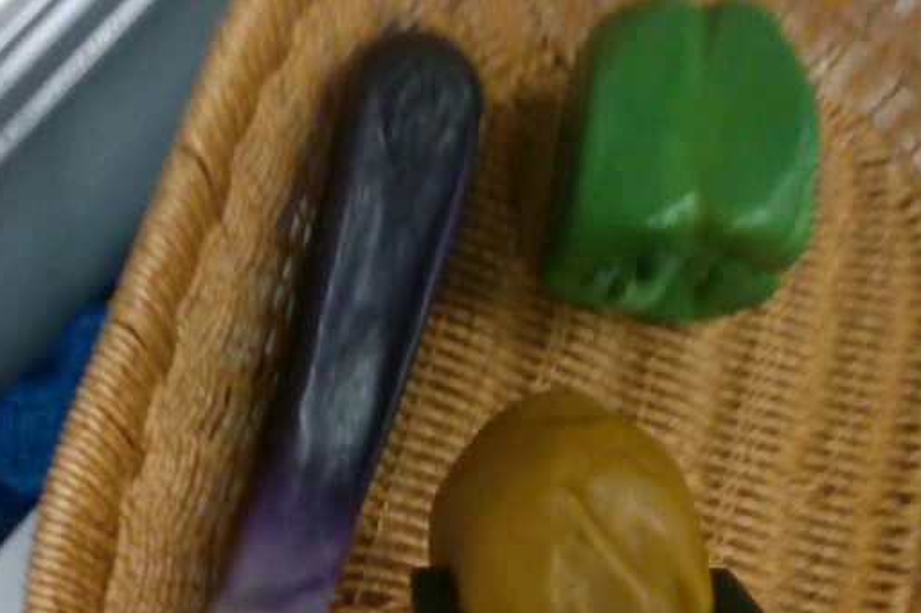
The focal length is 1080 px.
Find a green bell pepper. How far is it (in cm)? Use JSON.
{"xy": [689, 160], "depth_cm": 27.7}
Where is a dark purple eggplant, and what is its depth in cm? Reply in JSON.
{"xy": [357, 340], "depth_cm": 28.2}
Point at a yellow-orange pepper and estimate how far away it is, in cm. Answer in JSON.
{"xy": [589, 583], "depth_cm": 16.3}
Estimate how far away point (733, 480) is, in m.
0.315
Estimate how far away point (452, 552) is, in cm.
18.1
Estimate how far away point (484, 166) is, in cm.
33.0
